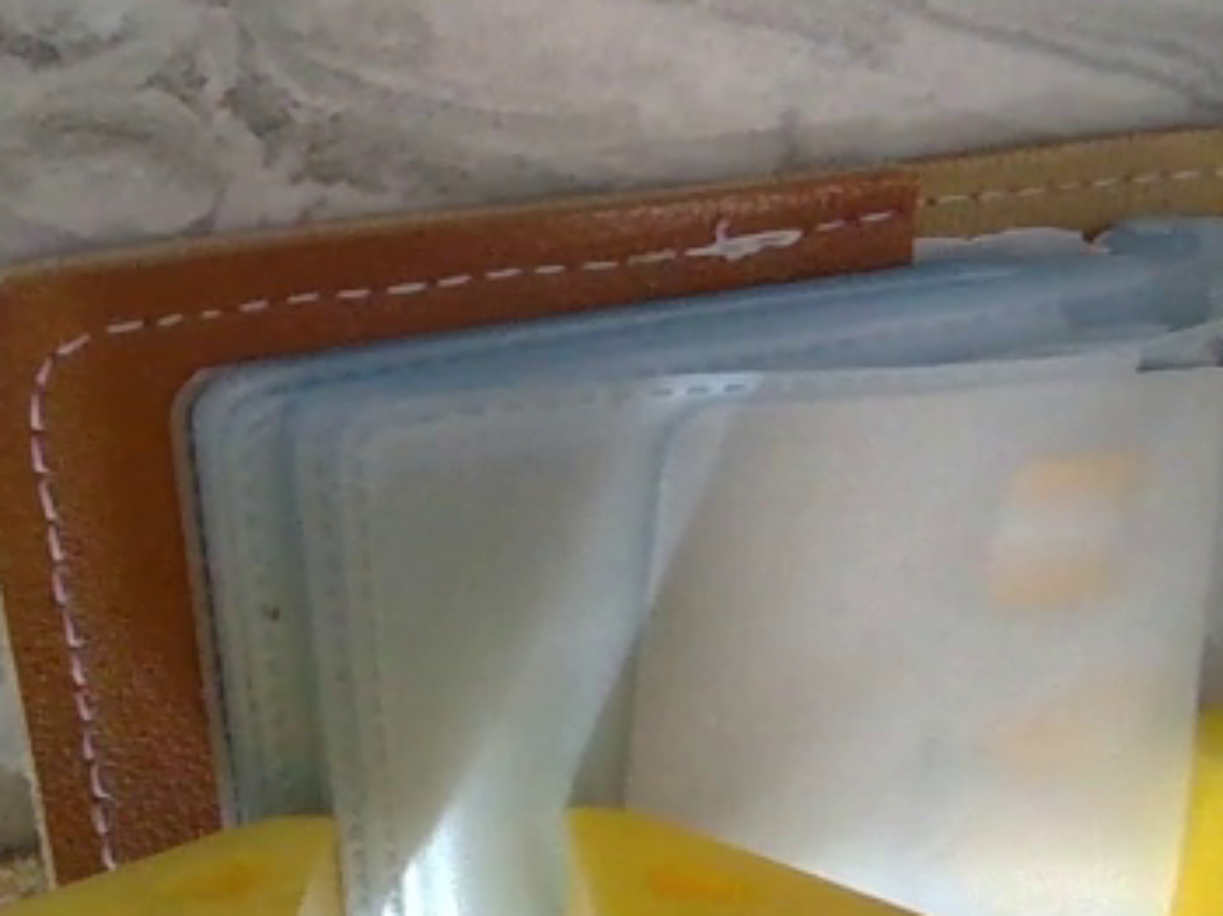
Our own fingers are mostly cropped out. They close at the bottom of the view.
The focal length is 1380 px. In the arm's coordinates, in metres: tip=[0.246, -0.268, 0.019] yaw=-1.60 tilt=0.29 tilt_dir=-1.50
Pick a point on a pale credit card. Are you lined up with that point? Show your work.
Pale credit card: pixel (934, 648)
Where the gripper would land: (445, 885)
Gap right in the image ~ 0.032 m
Gap up in the image ~ 0.017 m
Image right, in the arm's axes = (cos(yaw), sin(yaw)) = (cos(-1.60), sin(-1.60)) = (-0.029, -1.000)
Image up, in the arm's axes = (-sin(yaw), cos(yaw)) = (1.000, -0.029)
Move = gap right * image right + gap up * image up = 0.032 * (-0.029, -1.000) + 0.017 * (1.000, -0.029) = (0.016, -0.032) m
New position = tip + move = (0.246, -0.268) + (0.016, -0.032) = (0.262, -0.300) m
Distance to move = sqrt(0.016**2 + (-0.032)**2) = 0.036 m
Lined up (within 0.02 m)? 0.036 >= 0.02, so no
